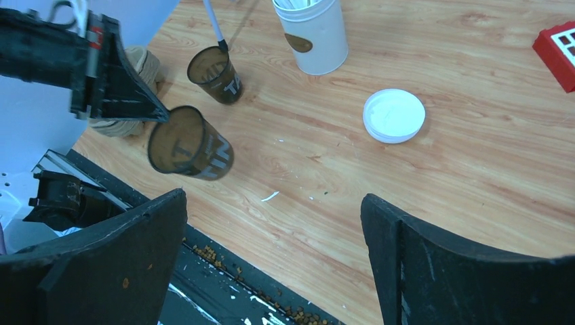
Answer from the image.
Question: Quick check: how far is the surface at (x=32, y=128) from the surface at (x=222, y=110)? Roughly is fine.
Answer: Just about 50 centimeters.

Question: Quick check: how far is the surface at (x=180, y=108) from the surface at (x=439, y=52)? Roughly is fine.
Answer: Just about 44 centimeters.

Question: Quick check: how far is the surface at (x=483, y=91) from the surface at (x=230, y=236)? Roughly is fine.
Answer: Just about 47 centimeters.

